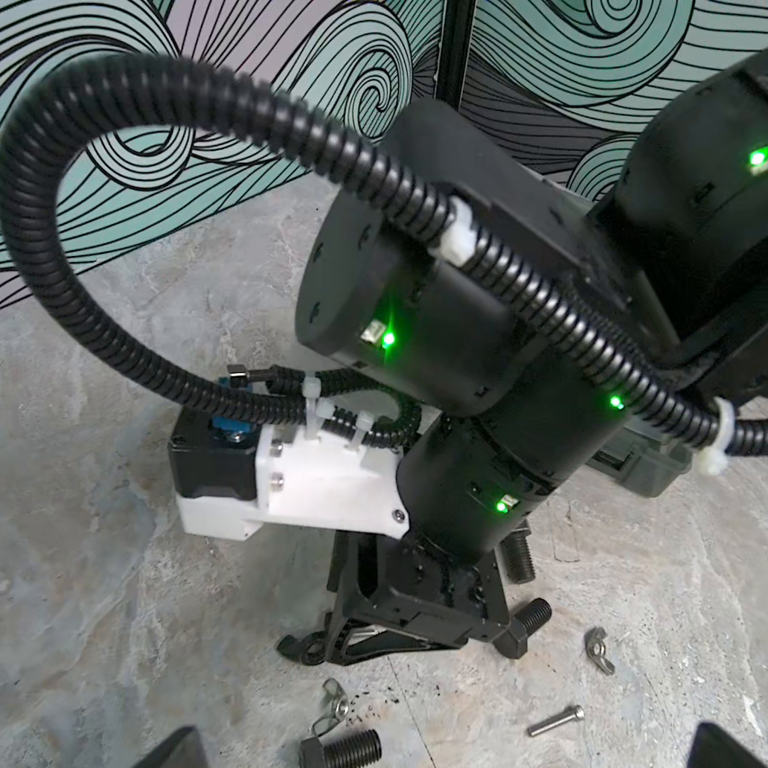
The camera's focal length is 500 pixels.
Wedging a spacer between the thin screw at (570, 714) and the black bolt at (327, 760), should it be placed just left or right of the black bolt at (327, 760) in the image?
Right
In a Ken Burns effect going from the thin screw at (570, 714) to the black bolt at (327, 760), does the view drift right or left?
Left
